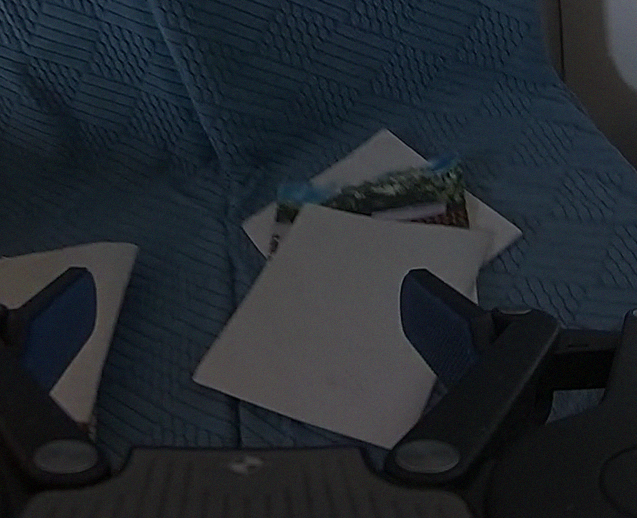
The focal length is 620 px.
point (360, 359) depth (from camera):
42.9 cm
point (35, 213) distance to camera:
64.3 cm
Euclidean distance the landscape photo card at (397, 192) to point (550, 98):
19.4 cm
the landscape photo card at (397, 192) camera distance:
53.9 cm
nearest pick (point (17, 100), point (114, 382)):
point (114, 382)
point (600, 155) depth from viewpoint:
50.2 cm
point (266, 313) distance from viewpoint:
47.7 cm
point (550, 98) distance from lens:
57.4 cm
